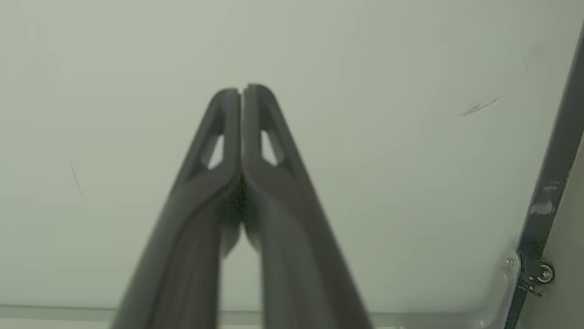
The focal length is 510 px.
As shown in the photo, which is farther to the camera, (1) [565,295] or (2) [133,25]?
(1) [565,295]

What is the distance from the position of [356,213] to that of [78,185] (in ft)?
1.65

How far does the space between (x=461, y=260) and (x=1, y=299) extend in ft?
3.05

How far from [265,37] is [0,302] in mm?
790

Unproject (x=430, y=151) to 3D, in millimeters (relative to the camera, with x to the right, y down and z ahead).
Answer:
(229, -24, 893)

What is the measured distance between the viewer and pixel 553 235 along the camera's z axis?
3.256 feet

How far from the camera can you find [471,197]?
0.95 m

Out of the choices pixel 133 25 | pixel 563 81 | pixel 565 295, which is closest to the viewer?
pixel 133 25

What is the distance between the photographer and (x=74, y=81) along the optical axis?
758 mm

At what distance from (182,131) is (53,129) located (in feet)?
0.71

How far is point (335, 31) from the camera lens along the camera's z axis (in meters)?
0.76

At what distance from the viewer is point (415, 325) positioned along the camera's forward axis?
1089 millimetres

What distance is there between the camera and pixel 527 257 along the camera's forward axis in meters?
1.01

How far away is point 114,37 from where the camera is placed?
0.73m

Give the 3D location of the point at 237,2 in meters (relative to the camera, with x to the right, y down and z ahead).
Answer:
(-0.078, -0.234, 0.718)

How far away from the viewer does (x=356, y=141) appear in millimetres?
870

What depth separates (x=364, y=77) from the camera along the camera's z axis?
80.5 centimetres

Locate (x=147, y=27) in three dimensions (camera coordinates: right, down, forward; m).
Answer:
(-0.213, -0.203, 0.724)

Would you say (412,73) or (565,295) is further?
(565,295)

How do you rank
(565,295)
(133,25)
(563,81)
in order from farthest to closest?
(565,295) → (563,81) → (133,25)

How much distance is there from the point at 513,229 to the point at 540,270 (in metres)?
0.09

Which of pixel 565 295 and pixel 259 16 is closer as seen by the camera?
pixel 259 16

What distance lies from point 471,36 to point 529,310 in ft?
1.95
